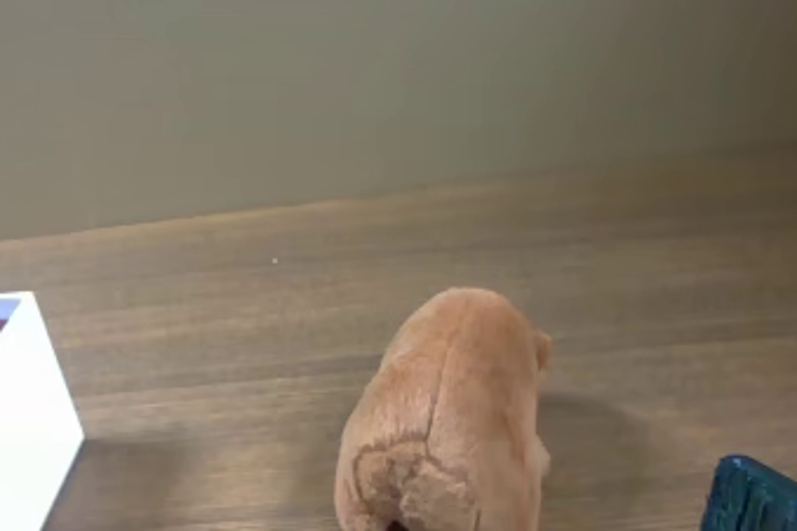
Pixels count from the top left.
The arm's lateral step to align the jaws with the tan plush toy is 0.034 m to the right.
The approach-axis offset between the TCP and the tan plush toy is 0.140 m.
